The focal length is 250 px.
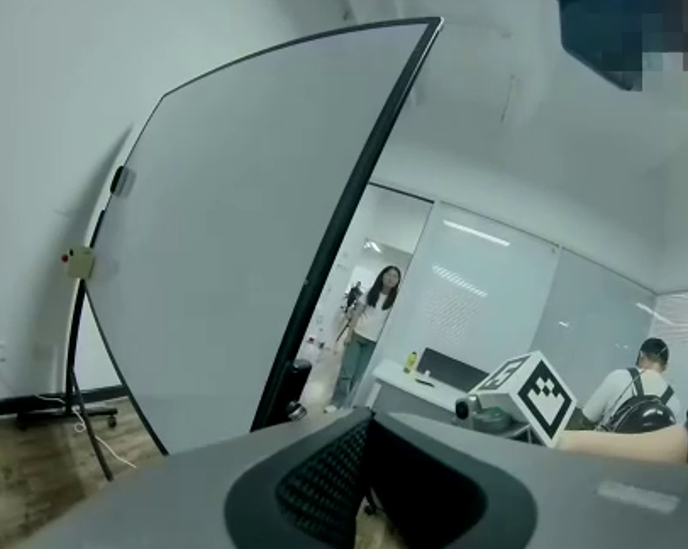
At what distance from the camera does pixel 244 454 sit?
67 mm

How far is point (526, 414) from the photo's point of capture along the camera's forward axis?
0.517ft

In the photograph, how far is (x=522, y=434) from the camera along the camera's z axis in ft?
0.50

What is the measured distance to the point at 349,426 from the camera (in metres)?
0.09

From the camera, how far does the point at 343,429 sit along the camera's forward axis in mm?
85

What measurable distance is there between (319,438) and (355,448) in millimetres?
19

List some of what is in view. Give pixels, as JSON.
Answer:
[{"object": "black-legged stand", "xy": [77, 346]}, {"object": "whiteboard", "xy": [243, 221]}]

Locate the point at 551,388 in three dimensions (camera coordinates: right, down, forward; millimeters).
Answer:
(182, 101, 171)

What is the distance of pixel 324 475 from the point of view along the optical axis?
71 millimetres

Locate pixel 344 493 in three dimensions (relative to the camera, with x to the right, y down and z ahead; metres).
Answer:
(-0.002, 0.083, 0.078)

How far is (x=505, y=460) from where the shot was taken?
59 millimetres

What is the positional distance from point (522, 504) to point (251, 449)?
0.254ft

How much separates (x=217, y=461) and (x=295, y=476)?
0.02 metres

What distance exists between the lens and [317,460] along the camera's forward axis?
7.0cm
